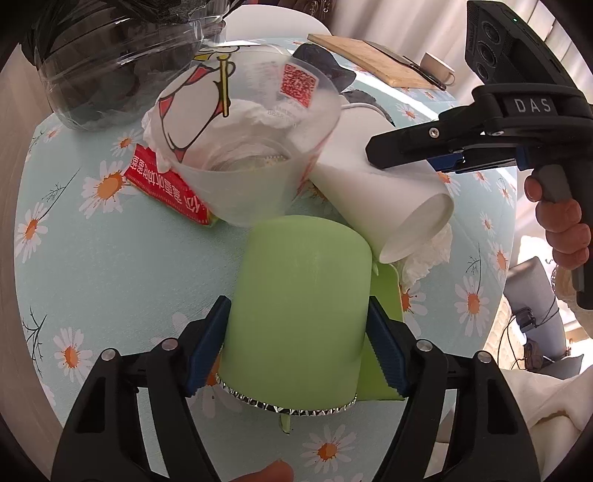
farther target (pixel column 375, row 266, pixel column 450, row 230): pixel column 450, row 230
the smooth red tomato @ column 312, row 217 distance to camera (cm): not in view
